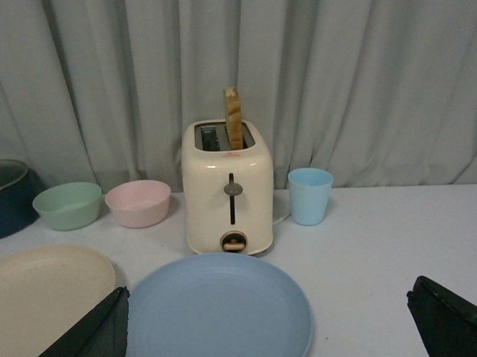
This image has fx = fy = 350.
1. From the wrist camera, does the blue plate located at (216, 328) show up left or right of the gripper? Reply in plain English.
To line up with the blue plate located at (216, 328), the gripper must shift left.
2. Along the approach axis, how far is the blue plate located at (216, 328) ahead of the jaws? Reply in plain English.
Measured along the approach axis, the fingertips are short of the blue plate located at (216, 328) by 21.5 cm.
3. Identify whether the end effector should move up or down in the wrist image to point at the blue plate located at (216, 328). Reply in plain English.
In the wrist camera frame, the gripper points at the blue plate located at (216, 328) by going down.
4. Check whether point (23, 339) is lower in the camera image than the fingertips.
Yes.
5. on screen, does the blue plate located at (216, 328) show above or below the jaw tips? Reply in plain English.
In the photo, the blue plate located at (216, 328) is below the jaw tips.
